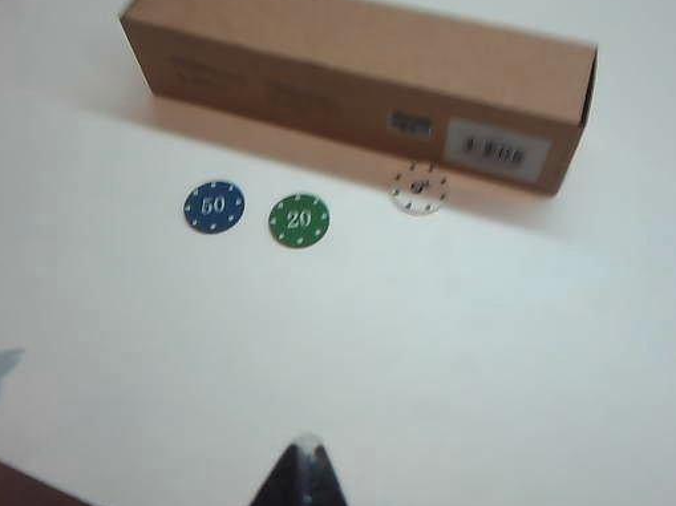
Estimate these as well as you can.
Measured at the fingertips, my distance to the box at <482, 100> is 27.3 centimeters.
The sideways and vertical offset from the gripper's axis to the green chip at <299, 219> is 3.6 centimeters to the left and 12.1 centimeters down.
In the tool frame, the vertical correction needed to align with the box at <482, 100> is 4.2 centimeters down.
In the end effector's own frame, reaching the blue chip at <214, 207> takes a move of 9.1 centimeters to the left, 11.8 centimeters down and 26.6 centimeters forward.
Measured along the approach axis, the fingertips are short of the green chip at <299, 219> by 25.8 centimeters.
